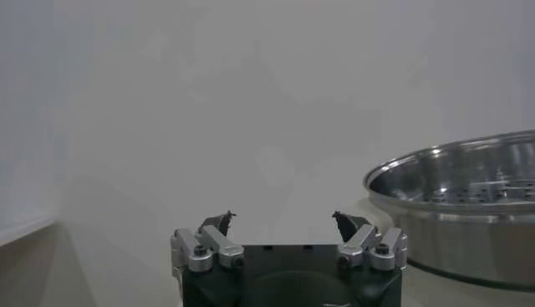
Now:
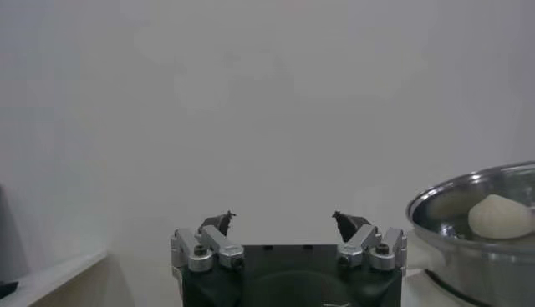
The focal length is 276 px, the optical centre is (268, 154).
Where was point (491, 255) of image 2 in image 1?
[440, 216]
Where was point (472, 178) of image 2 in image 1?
[433, 152]
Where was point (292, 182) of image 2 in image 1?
[258, 154]
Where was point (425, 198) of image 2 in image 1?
[385, 169]
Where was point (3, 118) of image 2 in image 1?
out of view
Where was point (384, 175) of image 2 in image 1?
[351, 152]
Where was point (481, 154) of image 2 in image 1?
[446, 137]
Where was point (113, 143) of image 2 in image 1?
[64, 102]
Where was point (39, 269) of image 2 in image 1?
out of view
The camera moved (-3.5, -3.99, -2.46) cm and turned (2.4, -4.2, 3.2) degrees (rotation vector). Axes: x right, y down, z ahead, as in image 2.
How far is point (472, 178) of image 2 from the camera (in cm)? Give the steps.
Match in image 1: (433, 152)
Lens distortion: small
Without the rotation = (433, 152) rotated by (-2.4, 4.2, -3.2) degrees = (462, 154)
Shift in y = 154 - 178 = -24 px
Pixels from centre = 154 - 154 = 0 px
Depth = (focal length × move down - pixels from centre × move ahead) / shift = (276 × (-3.99) - 0 × (-2.46)) / (-24) = (-1101.24 - 0) / (-24) = -1101.24 / (-24) = 45.9 cm
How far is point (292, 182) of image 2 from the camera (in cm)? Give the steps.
Match in image 1: (258, 154)
Lens distortion: small
Without the rotation = (258, 154) rotated by (-2.4, 4.2, -3.2) degrees = (279, 166)
Shift in y = 166 - 182 = -16 px
Pixels from centre = 166 - 154 = 12 px
Depth = (focal length × move down - pixels from centre × move ahead) / shift = (276 × (-3.99) - 12 × (-2.46)) / (-16) = (-1101.24 - (-29.52)) / (-16) = -1071.72 / (-16) = 67.0 cm
